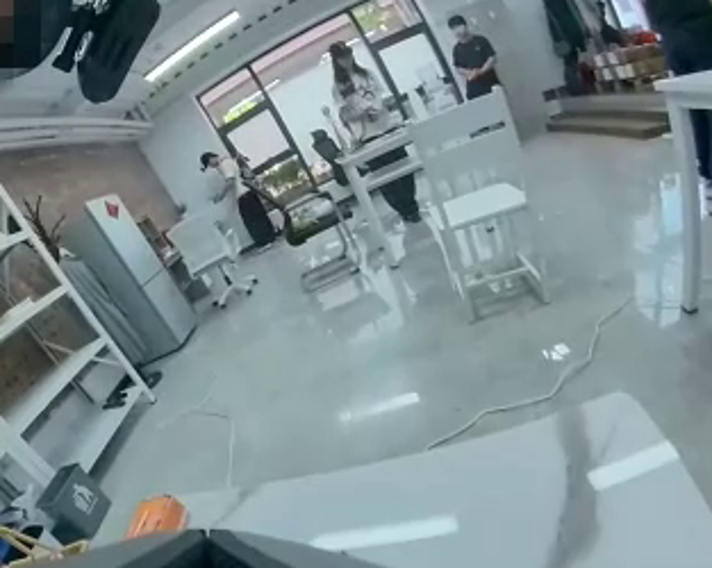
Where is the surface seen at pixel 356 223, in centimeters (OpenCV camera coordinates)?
(1.1, -64.5, 390.9)

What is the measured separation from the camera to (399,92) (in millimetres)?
5092

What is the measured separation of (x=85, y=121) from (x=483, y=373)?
13.464 ft

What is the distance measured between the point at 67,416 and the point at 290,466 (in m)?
1.840

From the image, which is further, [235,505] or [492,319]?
[492,319]

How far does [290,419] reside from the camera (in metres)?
1.386

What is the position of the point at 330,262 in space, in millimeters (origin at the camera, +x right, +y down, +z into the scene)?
(-209, -188, 3080)

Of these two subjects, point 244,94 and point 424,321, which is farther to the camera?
point 244,94

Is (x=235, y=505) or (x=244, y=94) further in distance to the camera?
(x=244, y=94)

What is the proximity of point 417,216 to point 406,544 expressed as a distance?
3.056 meters

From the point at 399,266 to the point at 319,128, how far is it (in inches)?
139.49

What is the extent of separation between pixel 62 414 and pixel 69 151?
3.062 metres

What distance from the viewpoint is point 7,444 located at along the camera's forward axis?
0.830 m

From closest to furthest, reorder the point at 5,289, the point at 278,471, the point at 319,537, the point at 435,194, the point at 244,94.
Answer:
1. the point at 319,537
2. the point at 278,471
3. the point at 435,194
4. the point at 5,289
5. the point at 244,94

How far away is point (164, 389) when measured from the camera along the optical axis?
2.074 m

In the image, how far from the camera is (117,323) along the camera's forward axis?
2095mm

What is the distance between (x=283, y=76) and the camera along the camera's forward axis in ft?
15.923

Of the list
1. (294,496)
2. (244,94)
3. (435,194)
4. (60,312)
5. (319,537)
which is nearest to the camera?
(319,537)

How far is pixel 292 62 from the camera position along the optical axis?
4784mm

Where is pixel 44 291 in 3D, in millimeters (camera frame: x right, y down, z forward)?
(-2352, -68, 1952)

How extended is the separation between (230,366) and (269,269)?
1933 mm

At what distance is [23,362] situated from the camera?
153.0cm

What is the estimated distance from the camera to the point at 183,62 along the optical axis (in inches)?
159.84
